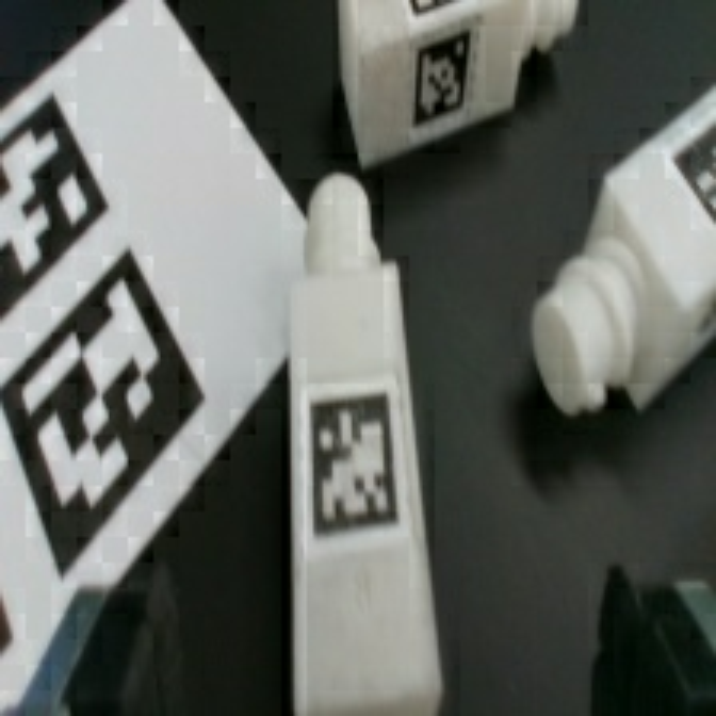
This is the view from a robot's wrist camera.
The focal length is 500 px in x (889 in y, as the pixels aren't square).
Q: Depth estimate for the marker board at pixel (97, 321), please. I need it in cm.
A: 16.9 cm, roughly.
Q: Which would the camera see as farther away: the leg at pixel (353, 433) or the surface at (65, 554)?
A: The surface at (65, 554), I'd say.
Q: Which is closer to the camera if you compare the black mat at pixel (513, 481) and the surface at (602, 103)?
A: Should be the black mat at pixel (513, 481).
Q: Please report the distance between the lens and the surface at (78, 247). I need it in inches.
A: Roughly 7.0 in.
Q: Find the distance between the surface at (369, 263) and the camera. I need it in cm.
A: About 14.5 cm.
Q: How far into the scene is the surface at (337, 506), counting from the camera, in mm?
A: The surface at (337, 506) sits about 115 mm away.
